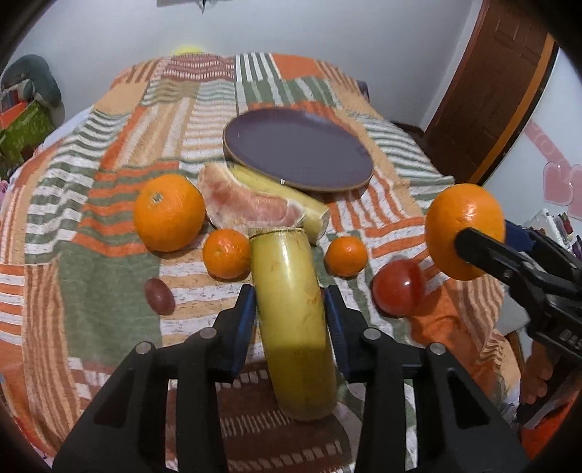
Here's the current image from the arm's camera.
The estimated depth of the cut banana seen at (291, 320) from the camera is 10.1 centimetres.
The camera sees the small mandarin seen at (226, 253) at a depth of 14.9 centimetres.
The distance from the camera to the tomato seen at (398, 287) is 15.6 centimetres.
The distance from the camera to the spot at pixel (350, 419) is 9.4 centimetres.
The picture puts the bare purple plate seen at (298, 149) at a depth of 26.9 centimetres.
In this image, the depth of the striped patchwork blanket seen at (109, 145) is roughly 20.9 centimetres.
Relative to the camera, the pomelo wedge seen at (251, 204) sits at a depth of 17.4 centimetres.
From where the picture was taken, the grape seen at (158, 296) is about 12.8 centimetres away.
